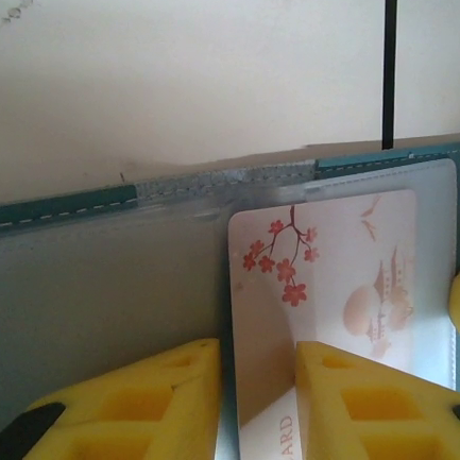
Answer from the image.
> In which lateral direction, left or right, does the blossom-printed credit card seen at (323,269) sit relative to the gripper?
right
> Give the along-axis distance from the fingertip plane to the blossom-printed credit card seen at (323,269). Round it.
~2 centimetres
